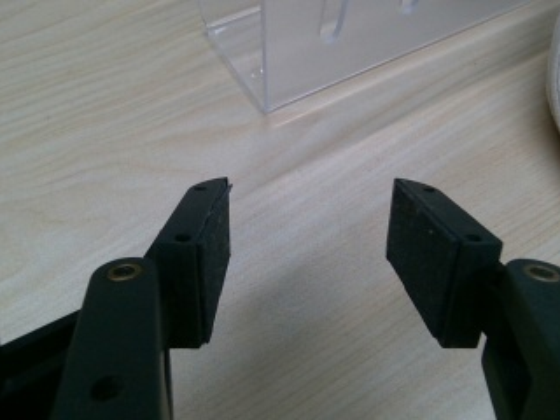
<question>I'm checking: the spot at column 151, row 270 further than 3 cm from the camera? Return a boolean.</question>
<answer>true</answer>
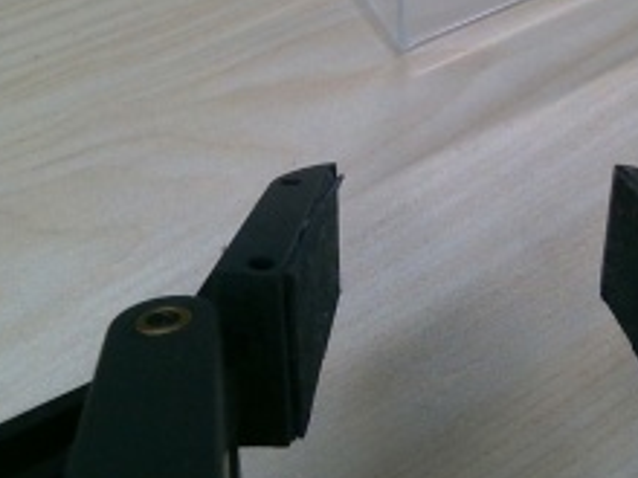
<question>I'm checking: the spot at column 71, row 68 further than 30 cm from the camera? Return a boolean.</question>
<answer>false</answer>
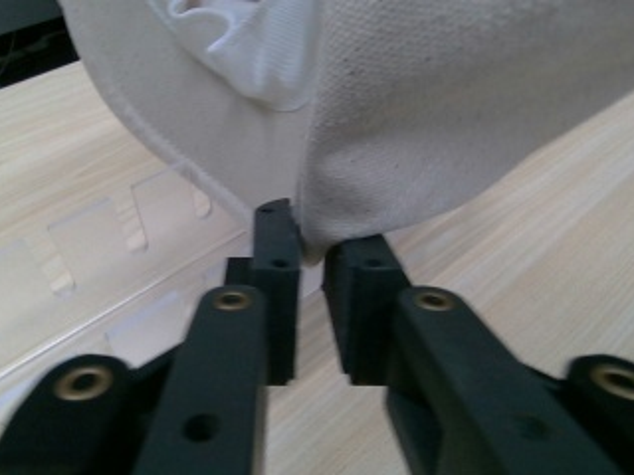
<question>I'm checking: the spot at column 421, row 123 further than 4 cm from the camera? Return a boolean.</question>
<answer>true</answer>
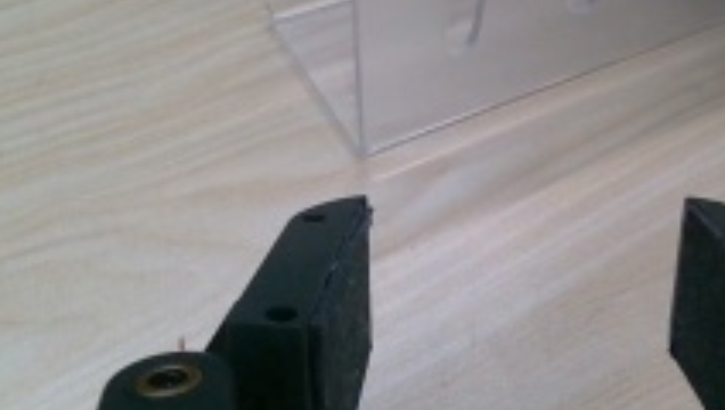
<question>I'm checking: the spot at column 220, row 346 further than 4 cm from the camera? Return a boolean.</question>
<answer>true</answer>
